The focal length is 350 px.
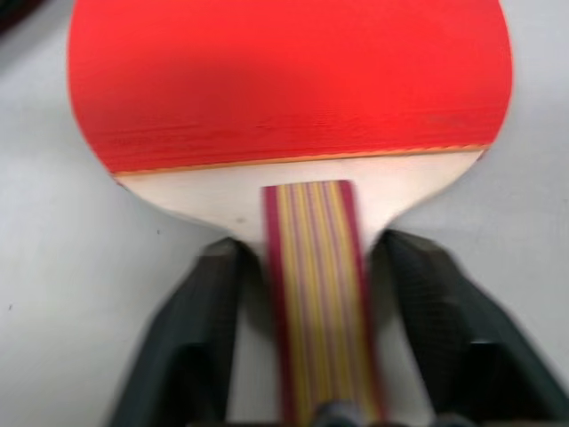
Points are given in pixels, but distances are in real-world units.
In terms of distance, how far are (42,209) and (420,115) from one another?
12.2 cm

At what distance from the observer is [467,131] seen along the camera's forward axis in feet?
0.34

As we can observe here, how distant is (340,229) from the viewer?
0.09 meters

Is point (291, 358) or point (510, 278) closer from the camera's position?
point (291, 358)

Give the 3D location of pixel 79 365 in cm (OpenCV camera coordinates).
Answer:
(-5.7, 4.3, 9.8)

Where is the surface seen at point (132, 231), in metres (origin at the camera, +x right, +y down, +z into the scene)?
(-0.047, 0.006, 0.111)

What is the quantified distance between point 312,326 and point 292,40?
8.2 centimetres

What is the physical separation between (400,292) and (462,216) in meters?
0.04

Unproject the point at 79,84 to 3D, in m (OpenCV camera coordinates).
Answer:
(-0.058, -0.037, 0.100)

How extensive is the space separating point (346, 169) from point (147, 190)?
2.17 inches

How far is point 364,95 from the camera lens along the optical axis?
0.10 meters

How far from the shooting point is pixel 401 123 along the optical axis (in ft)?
0.33

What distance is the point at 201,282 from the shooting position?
0.232 ft

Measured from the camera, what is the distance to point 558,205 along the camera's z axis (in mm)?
113

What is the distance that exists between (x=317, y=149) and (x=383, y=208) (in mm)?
24

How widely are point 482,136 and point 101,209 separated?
0.12 metres

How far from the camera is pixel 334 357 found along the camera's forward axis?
0.256 feet

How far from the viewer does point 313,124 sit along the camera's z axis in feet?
0.33

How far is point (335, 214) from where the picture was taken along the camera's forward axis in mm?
90
